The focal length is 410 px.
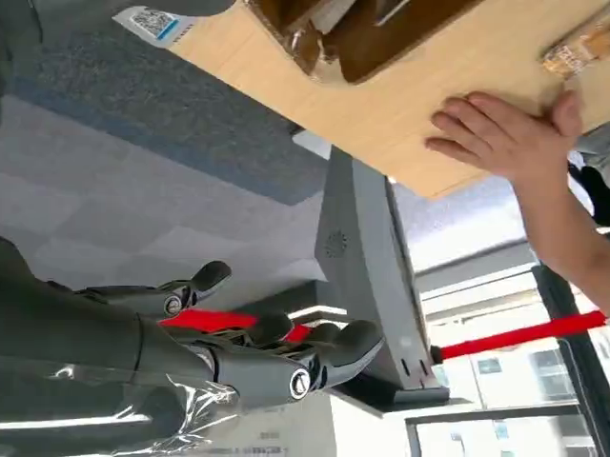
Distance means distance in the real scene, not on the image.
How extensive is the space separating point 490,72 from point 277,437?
330.2cm

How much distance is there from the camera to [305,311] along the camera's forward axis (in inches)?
129.74

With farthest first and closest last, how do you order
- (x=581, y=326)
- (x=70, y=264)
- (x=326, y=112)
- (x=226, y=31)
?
(x=70, y=264) → (x=581, y=326) → (x=326, y=112) → (x=226, y=31)

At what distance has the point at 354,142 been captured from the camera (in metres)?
0.476

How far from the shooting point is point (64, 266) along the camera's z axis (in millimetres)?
2472

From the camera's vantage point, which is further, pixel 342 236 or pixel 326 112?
pixel 342 236

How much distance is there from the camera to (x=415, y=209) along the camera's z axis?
2374 mm

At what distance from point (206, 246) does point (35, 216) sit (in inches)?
36.42

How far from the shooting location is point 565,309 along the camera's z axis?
3051mm

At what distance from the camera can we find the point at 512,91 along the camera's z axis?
43.9 cm

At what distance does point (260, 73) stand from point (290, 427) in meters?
3.212

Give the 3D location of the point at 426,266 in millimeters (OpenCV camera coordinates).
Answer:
(947, 297, 3321)

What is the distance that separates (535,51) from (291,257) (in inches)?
97.23

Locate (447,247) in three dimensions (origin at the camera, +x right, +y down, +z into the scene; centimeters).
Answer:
(99.6, 13.2, 298.7)

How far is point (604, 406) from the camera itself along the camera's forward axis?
2747mm

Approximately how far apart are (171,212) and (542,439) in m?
3.088

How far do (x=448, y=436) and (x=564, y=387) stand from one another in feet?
3.184

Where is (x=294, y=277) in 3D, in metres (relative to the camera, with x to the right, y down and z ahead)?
(-0.093, 0.384, 3.220)

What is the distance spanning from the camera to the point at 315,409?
3.027 m

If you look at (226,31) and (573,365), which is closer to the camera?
(226,31)

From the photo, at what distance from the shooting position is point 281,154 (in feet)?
5.696

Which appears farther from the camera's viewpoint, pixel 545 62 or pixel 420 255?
pixel 420 255

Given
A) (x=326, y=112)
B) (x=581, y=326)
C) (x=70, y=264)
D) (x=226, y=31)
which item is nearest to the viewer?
(x=226, y=31)
